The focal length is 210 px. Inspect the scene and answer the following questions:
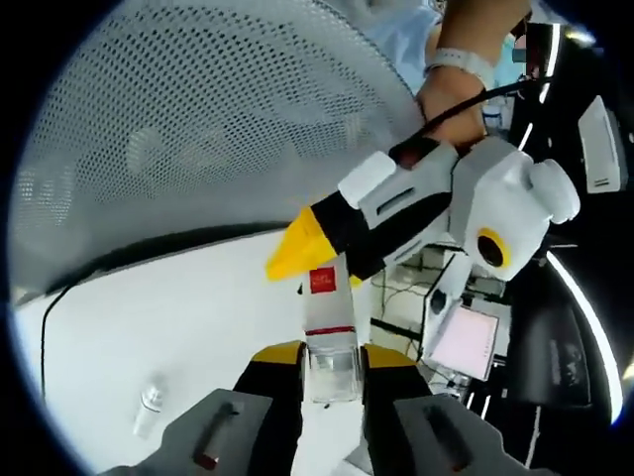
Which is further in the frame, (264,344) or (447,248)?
(447,248)

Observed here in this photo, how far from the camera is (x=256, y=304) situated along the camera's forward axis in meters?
0.271

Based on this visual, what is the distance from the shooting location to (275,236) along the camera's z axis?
28.2 cm

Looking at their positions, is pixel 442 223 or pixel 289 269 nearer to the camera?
pixel 289 269

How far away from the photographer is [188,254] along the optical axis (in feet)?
0.643

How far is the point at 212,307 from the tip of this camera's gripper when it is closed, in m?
0.185

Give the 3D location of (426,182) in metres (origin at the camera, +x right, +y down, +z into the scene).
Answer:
(0.050, -0.035, 0.098)

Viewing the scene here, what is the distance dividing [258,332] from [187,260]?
0.147 meters

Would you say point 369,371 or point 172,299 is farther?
point 172,299

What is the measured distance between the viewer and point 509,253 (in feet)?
0.273

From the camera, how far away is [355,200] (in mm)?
89

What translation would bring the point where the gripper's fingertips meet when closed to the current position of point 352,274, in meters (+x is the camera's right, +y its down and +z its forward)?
(0.004, -0.037, 0.022)

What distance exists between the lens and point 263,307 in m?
0.280

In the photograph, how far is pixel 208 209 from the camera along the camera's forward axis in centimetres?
21.1

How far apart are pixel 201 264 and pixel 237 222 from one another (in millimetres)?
72

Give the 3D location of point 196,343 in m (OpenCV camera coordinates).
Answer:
(-0.170, 0.119, 0.207)

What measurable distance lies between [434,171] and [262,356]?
0.125 metres

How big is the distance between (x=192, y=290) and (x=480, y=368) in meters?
0.763

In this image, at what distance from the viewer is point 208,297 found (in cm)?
21.9

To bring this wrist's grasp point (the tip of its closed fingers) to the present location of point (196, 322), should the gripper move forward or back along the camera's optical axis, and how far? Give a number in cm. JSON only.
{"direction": "forward", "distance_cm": 8.0}

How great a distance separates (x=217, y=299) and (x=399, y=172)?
0.242 meters

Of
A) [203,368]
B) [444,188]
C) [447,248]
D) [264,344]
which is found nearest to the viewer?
[444,188]

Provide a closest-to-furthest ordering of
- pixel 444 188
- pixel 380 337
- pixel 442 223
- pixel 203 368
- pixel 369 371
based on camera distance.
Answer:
pixel 369 371
pixel 444 188
pixel 442 223
pixel 203 368
pixel 380 337

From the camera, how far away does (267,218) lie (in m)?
0.287

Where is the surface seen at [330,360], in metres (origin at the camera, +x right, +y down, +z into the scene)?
(0.000, 0.058, 0.099)

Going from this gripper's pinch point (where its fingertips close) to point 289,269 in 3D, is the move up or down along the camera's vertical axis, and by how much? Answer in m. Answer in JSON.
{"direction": "up", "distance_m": 0.044}

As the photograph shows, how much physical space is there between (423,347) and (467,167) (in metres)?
0.629
